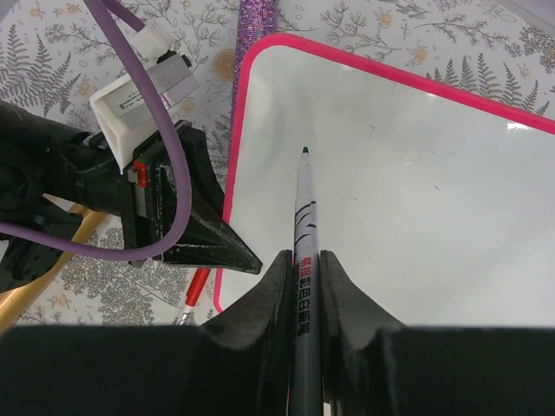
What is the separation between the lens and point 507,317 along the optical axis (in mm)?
272

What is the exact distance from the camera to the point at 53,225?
0.292 meters

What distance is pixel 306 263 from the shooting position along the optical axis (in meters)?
0.127

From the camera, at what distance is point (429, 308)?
289 mm

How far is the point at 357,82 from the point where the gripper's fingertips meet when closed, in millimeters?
114

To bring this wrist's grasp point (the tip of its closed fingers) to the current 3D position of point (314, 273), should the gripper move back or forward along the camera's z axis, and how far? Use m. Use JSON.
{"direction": "back", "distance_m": 0.027}

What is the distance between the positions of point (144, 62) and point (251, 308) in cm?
20.7

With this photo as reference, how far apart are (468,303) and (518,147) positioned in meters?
0.131

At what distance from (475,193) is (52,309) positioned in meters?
0.422

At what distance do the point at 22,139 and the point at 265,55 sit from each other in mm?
161

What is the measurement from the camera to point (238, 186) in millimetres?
276

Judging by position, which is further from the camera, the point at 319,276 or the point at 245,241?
the point at 245,241

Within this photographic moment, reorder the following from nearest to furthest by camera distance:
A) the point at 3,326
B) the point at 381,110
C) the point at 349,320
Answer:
the point at 349,320, the point at 381,110, the point at 3,326

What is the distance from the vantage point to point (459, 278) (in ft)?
0.859

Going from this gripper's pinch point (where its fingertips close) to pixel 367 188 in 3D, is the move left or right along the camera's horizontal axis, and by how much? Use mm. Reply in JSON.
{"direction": "right", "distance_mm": 48}

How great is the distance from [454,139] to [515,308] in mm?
148

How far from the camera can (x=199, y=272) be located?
401 millimetres

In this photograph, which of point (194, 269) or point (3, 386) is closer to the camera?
point (3, 386)

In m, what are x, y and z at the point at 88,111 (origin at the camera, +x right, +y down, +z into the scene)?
(-0.210, -0.107, 0.434)

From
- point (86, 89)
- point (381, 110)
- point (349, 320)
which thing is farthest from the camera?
point (86, 89)

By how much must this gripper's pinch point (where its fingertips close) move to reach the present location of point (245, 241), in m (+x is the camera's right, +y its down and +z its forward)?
(-0.037, 0.007, 0.159)

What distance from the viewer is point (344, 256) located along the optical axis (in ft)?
0.924

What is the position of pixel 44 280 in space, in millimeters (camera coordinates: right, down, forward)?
(-237, 74, 401)

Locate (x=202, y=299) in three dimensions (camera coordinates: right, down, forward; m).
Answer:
(-0.079, 0.097, 0.404)

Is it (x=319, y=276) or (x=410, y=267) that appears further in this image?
(x=410, y=267)

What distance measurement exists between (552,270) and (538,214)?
5.0cm

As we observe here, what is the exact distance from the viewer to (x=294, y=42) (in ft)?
0.680
